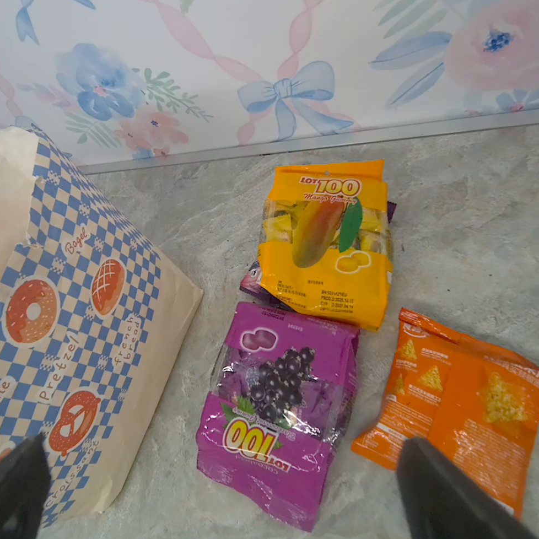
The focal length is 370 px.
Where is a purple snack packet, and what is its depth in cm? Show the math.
Location: (276, 413)
Endpoints: (208, 394), (343, 432)
Size in the image = sqrt((343 - 208)^2 + (432 - 394)^2) = 140 px
Real size ≈ 13.5 cm
Distance from the camera = focal length * real size / size in the image = 370 * 13.5 / 140 = 35.7 cm
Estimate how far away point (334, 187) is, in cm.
42.5
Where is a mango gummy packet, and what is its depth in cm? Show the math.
Location: (324, 254)
Endpoints: (322, 165), (326, 317)
Size in the image = sqrt((326 - 322)^2 + (317 - 165)^2) = 152 px
Real size ≈ 17.1 cm
Distance from the camera = focal length * real size / size in the image = 370 * 17.1 / 152 = 41.6 cm
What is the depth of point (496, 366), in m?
0.329
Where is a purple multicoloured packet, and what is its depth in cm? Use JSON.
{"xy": [250, 281], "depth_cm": 48.1}
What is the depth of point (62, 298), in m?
0.309
